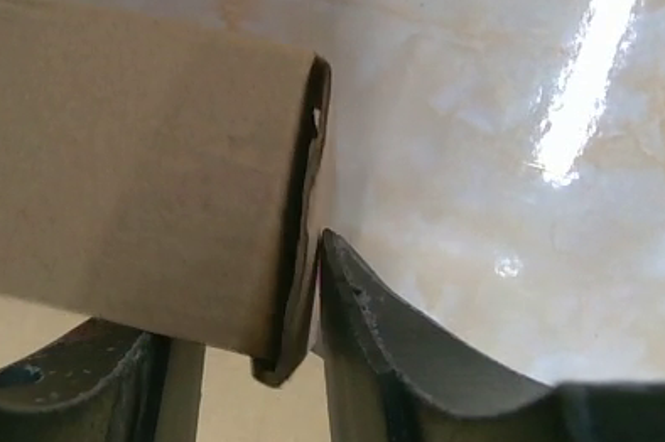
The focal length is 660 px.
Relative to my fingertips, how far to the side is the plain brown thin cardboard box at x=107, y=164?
Left by 0.024 meters

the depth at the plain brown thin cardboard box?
0.106 meters

